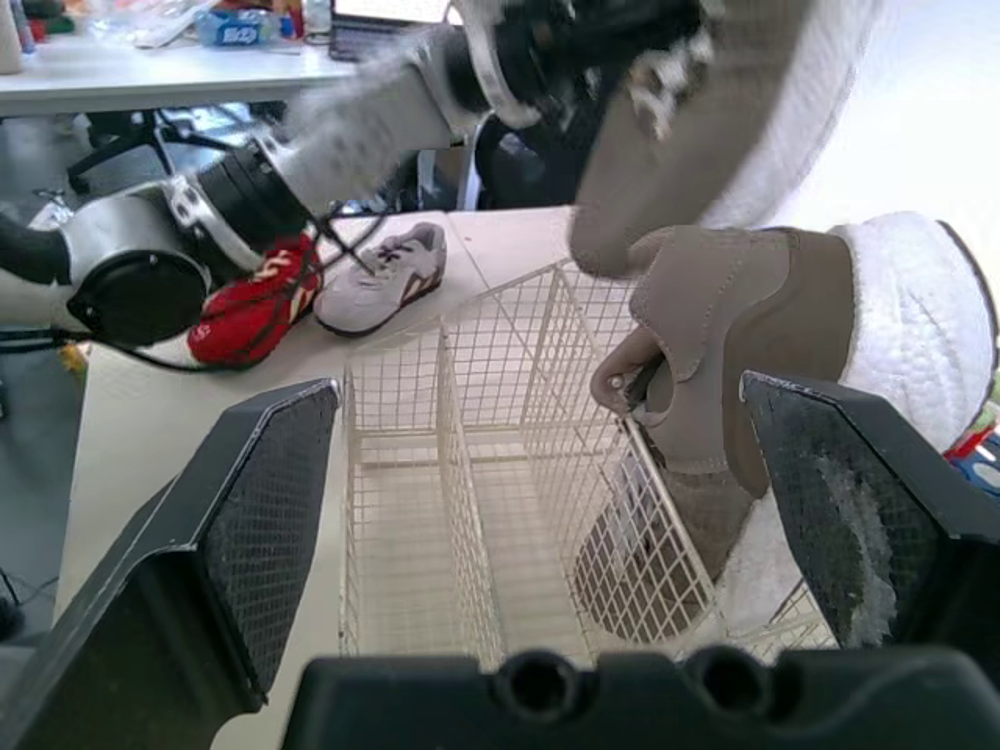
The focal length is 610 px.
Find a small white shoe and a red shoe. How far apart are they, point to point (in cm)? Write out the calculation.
Small white shoe: at (360, 300), depth ≈ 57.7 cm
Red shoe: at (241, 336), depth ≈ 52.8 cm
Difference in the image plane ≈ 9.9 cm
Depth difference = 57.7 − 52.8 = 4.9 cm
Total distance = √(difference in the image plane² + depth difference²) = √(9.9² + 4.9²) = 11.0 cm
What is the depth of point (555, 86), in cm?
31.6
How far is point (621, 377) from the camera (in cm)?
28.1
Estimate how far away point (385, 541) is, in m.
0.439
